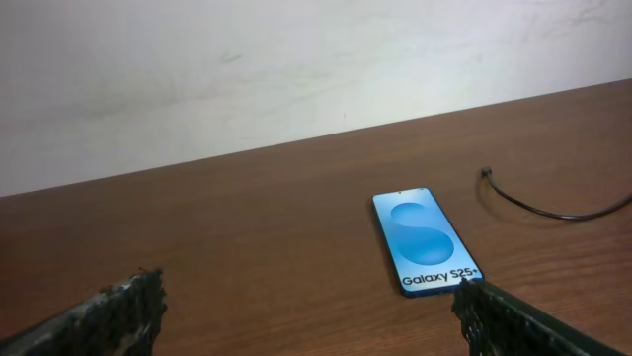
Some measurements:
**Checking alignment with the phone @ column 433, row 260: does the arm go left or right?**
right

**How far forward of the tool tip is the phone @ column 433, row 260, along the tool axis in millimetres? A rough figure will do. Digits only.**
173

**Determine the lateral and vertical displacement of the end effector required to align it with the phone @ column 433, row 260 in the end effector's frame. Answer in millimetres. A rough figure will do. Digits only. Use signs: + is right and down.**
(113, 135)

